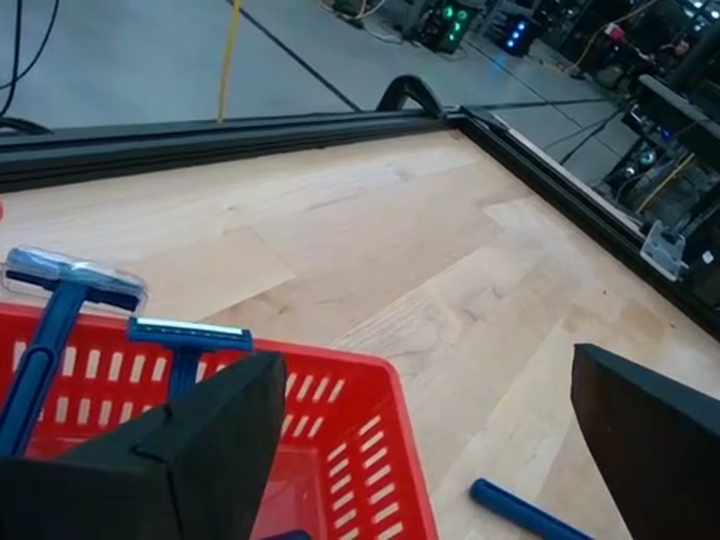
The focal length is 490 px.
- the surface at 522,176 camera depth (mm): 611
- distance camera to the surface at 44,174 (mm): 263
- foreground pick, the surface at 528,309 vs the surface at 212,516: surface at 212,516
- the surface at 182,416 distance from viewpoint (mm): 71
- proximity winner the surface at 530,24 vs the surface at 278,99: surface at 278,99
